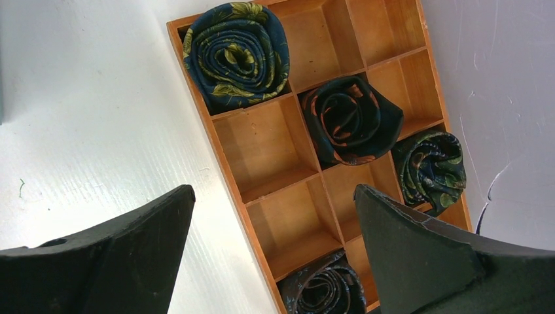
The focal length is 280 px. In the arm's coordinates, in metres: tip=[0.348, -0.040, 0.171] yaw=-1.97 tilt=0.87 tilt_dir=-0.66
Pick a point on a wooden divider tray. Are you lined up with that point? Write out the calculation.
Wooden divider tray: at (353, 37)
Spot straight below the gripper: (230, 165)
Offset right in the image ≈ 0.119 m
Offset up in the image ≈ 0.132 m
Image right, in the arm's axes = (cos(yaw), sin(yaw)) = (cos(-1.97), sin(-1.97)) = (-0.389, -0.921)
Image up, in the arm's axes = (-sin(yaw), cos(yaw)) = (0.921, -0.389)
Move = offset right * image right + offset up * image up = 0.119 * (-0.389, -0.921) + 0.132 * (0.921, -0.389) = (0.075, -0.161) m
New position = tip + move = (0.348, -0.040) + (0.075, -0.161) = (0.423, -0.201) m
Length of the move = sqrt(0.075^2 + (-0.161)^2) = 0.178 m
Lined up (within 0.02 m)? 0.178 >= 0.02, so no
